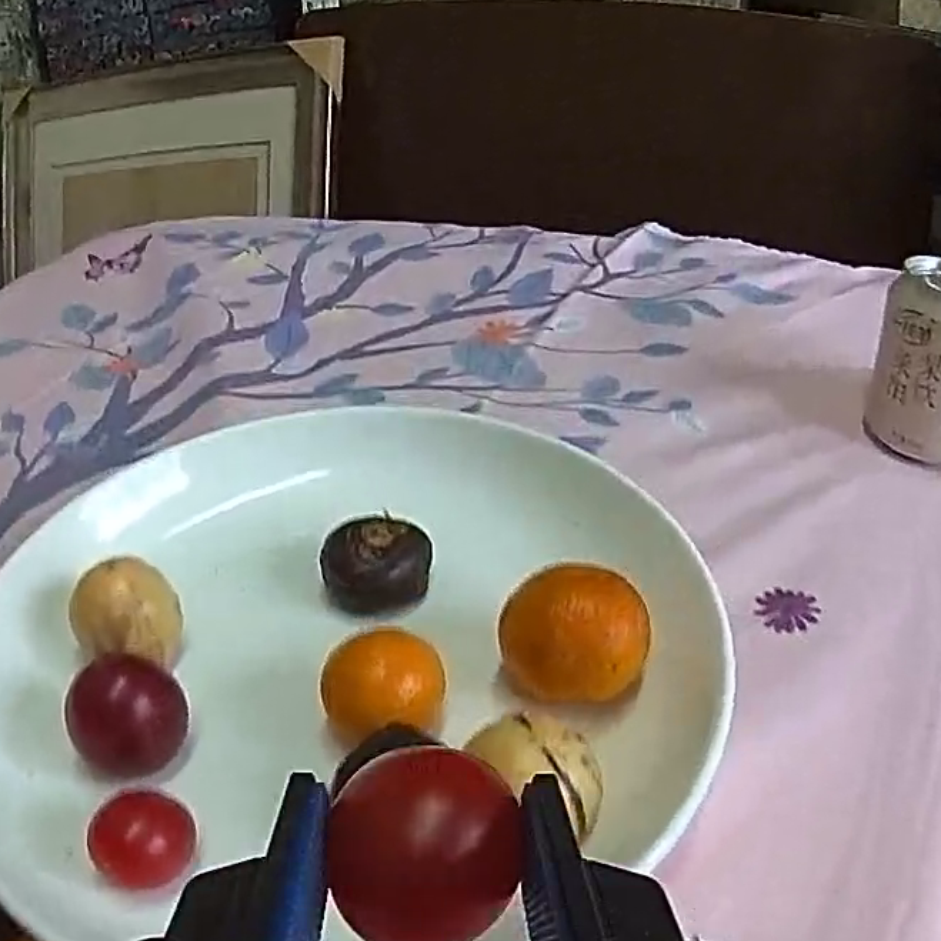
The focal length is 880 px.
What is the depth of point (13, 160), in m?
1.295
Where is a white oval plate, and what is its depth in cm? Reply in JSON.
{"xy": [234, 511], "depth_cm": 35.6}
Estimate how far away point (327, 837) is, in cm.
11.8
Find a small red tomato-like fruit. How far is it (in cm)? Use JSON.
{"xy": [424, 833], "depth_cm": 11.4}
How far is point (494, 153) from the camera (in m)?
1.104
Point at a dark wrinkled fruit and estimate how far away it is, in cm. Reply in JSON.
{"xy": [377, 556], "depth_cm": 30.8}
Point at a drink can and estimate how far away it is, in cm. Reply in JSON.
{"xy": [940, 356], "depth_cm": 34.2}
